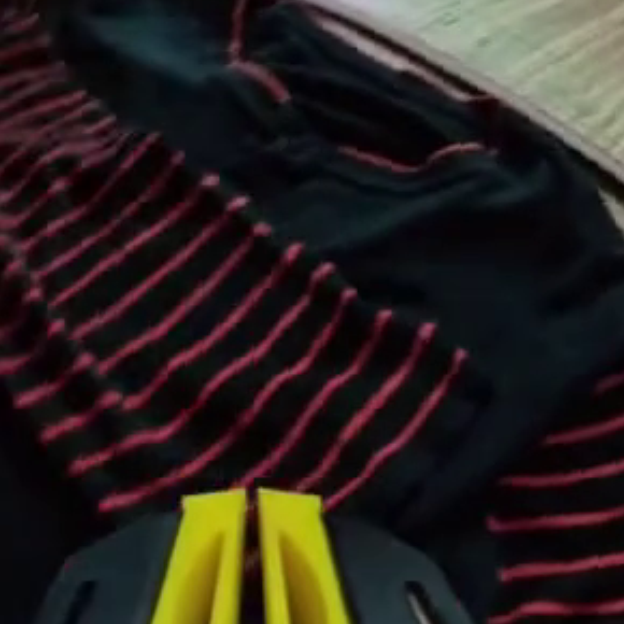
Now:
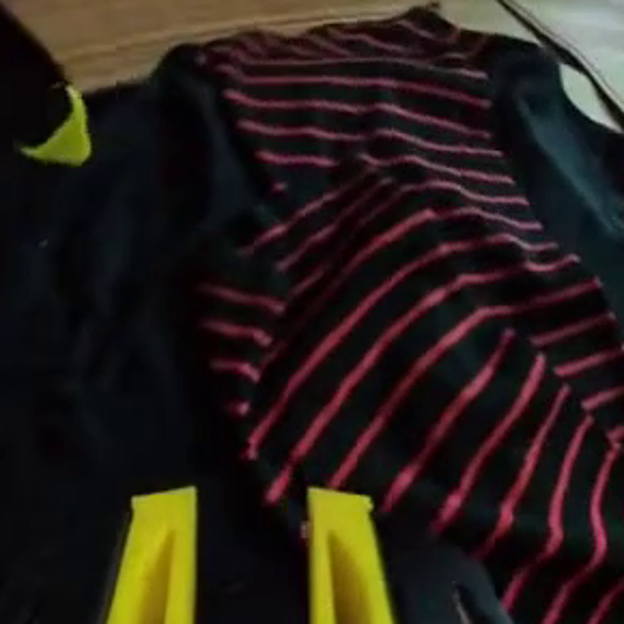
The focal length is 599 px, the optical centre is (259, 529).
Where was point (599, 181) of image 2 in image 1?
[191, 41]
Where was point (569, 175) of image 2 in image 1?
[146, 53]
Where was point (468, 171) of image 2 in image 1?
[35, 109]
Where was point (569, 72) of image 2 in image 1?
out of view
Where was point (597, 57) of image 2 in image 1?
out of view
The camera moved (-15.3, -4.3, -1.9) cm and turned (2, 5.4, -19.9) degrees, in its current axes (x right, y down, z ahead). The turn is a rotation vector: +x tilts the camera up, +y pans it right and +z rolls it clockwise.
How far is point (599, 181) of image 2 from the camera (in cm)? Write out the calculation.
Same point in image 1: (191, 41)
Lens distortion: too large to triangulate
Depth by eye ≈ 25.5 cm
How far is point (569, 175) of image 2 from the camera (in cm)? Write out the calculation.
Same point in image 1: (146, 53)
Lens distortion: too large to triangulate
Depth by eye ≈ 24.7 cm
